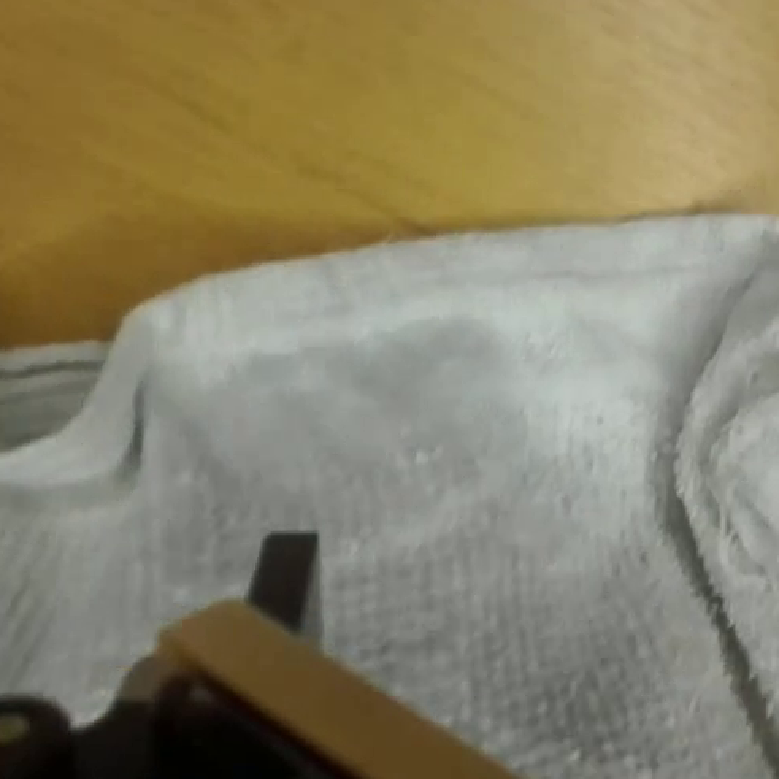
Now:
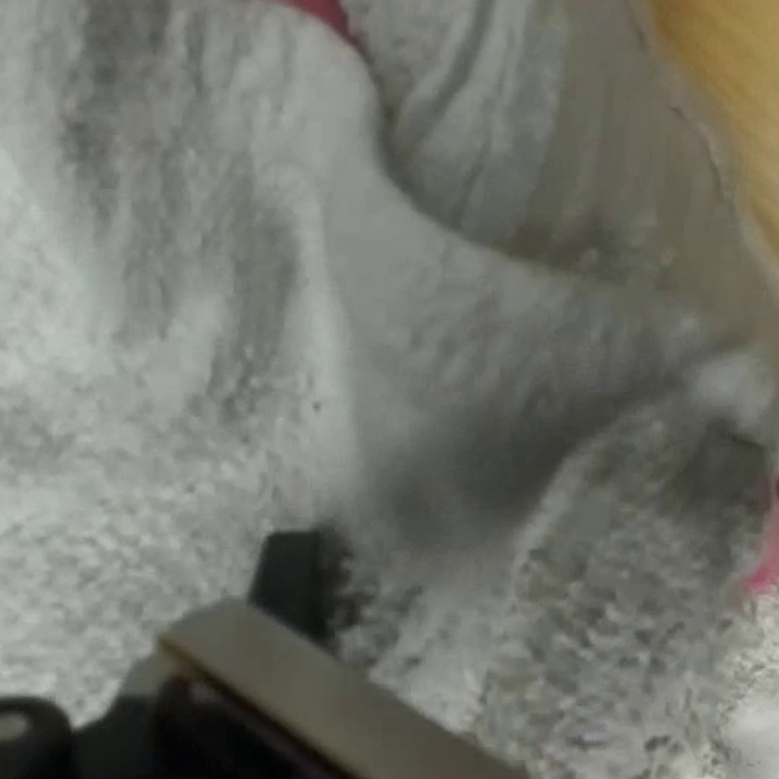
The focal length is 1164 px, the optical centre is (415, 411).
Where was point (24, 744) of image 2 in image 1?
on the gripper
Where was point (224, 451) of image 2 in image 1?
out of view
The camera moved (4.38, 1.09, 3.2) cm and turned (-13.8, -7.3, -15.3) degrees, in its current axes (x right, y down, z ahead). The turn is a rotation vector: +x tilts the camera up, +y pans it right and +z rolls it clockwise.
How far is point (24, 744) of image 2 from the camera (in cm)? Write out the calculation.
Same point in image 1: it moves with the camera, so can't triangulate
Estimated depth ~ 10.3 cm
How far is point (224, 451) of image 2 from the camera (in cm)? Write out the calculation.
Same point in image 1: out of view, so can't triangulate
Estimated depth ~ 16.2 cm
